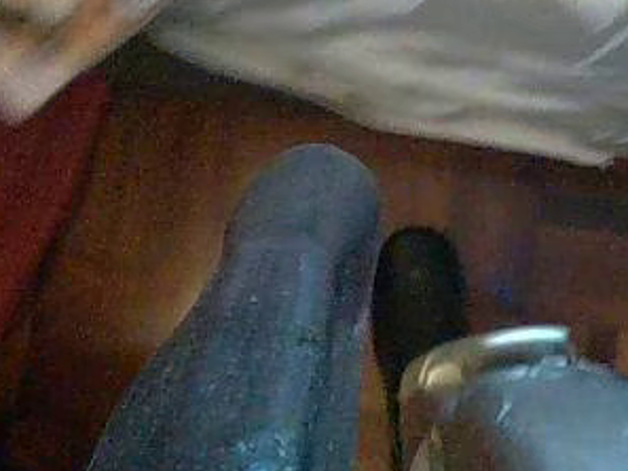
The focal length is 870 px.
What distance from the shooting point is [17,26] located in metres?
0.250

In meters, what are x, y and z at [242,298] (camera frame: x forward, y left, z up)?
(0.070, 0.006, -0.005)

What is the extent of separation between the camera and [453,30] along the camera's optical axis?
312 mm

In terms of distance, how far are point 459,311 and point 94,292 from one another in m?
0.282

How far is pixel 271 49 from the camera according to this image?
36.3 cm

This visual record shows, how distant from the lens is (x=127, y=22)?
225 millimetres

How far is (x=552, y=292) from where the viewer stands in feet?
2.147

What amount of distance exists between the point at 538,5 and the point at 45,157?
42.4 centimetres

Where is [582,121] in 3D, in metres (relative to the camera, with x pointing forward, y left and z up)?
(0.396, -0.130, 0.055)

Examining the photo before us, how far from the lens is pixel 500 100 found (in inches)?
15.11

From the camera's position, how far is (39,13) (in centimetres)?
23.4

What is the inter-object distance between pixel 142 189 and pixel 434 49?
0.398 metres

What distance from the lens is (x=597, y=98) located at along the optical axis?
36.0 cm

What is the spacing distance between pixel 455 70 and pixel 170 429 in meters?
0.312

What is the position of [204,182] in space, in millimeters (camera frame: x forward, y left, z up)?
(681, 84, 42)

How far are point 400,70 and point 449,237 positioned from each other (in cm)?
31.5

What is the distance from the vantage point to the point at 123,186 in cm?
68.8
